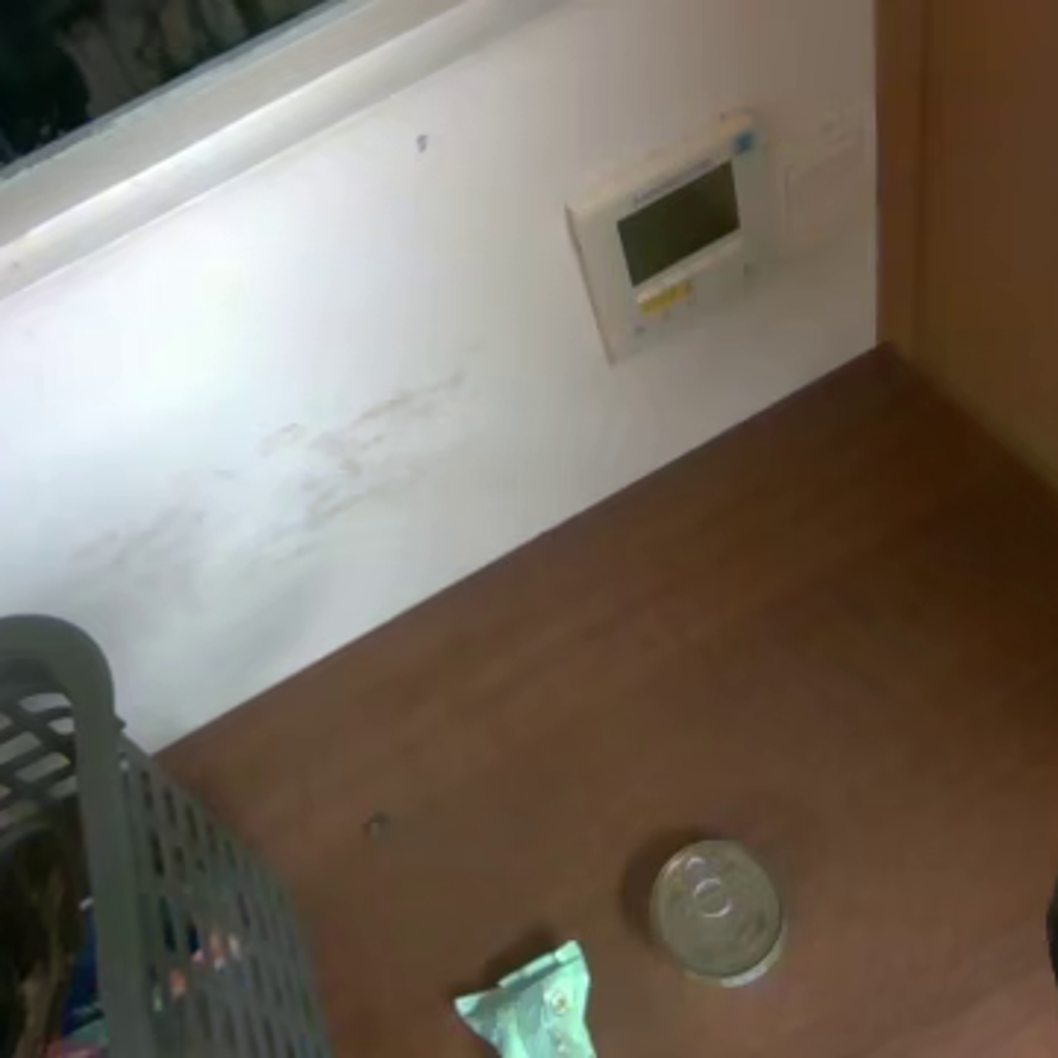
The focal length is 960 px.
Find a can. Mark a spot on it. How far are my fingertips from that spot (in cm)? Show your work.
Where the fingertips would meet: at (568, 876), depth ~ 9.5 cm
Can: at (718, 927), depth ~ 52.9 cm
Ahead = object depth - fingertip depth = 52.9 - 9.5 = 43.4 cm
Right of the fingertips ~ 8.3 cm
Down from the fingertips ~ 18.8 cm
Straight-line distance = sqrt(ahead**2 + right**2 + down**2) = sqrt(43.4**2 + 8.3**2 + 18.8**2) = 48.0 cm
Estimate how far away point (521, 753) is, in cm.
65.0
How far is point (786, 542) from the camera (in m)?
0.696
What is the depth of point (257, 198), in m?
0.462
